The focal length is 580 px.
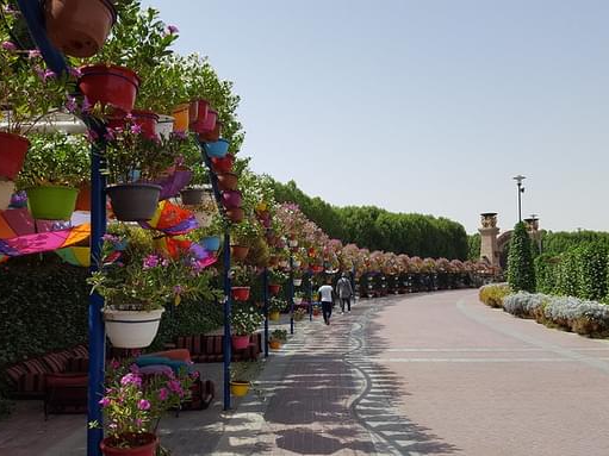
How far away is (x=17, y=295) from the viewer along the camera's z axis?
33.2ft

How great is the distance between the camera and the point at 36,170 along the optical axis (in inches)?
175

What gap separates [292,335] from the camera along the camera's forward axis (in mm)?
17779

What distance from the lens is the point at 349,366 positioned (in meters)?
11.9

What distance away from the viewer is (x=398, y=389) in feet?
30.8

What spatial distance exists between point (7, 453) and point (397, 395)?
17.4 feet

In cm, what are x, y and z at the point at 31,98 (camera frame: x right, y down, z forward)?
(-151, -72, 324)

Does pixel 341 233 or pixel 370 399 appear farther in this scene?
pixel 341 233

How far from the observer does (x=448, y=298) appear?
128 ft

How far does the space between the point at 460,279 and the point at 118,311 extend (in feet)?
191

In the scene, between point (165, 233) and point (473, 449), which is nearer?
point (473, 449)

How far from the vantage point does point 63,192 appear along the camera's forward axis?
147 inches

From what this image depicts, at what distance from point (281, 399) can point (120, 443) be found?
520 cm

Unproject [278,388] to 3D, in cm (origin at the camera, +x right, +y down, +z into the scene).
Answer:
(-43, 266, 959)

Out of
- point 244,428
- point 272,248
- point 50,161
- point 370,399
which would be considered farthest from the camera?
point 272,248

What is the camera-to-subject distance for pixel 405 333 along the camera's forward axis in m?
17.7

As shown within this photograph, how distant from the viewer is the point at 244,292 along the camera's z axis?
38.1 ft

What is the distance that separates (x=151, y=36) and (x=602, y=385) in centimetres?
910

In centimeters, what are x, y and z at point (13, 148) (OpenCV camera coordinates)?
(-153, -42, 309)

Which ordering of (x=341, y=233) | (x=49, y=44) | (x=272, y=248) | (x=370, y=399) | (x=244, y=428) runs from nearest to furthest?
(x=49, y=44), (x=244, y=428), (x=370, y=399), (x=272, y=248), (x=341, y=233)

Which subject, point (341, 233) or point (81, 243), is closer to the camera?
point (81, 243)

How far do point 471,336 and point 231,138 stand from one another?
10.1m

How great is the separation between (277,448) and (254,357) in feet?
20.3
